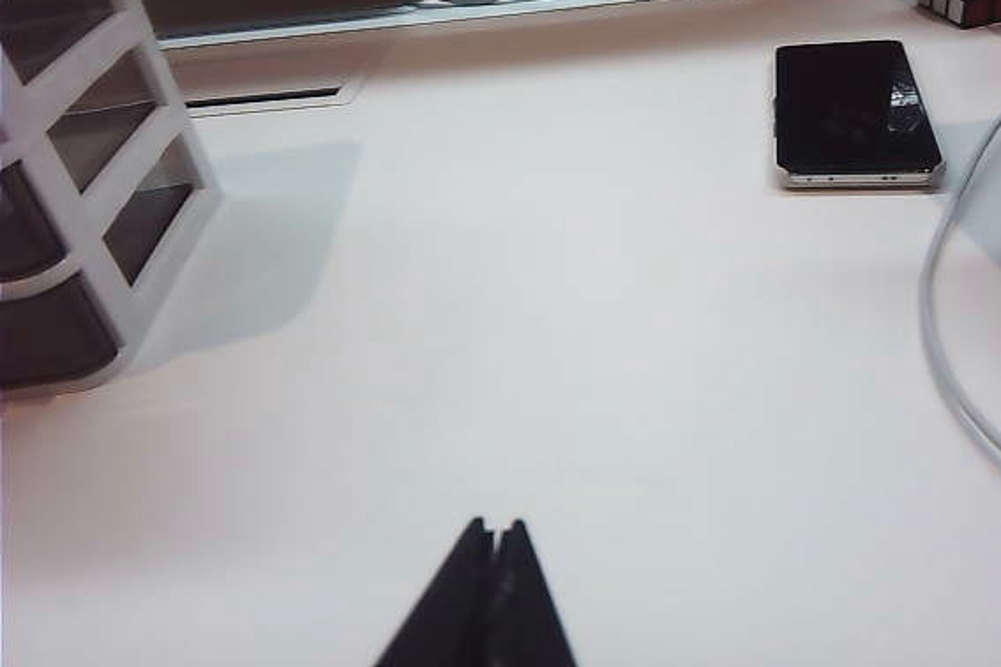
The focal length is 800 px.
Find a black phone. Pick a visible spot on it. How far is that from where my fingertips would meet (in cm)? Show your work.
Where the fingertips would meet: at (500, 552), depth ≈ 9.6 cm
Black phone: at (855, 112), depth ≈ 42.7 cm
Forward = object depth − fingertip depth = 42.7 − 9.6 = 33.1 cm
Right of the fingertips ≈ 15.7 cm
Down from the fingertips ≈ -10.5 cm
Straight-line distance = √(forward² + right² + down²) = √(33.1² + 15.7² + (-10.5)²) = 38.1 cm
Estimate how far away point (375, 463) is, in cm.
27.8
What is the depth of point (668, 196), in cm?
40.0
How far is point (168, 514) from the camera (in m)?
0.270
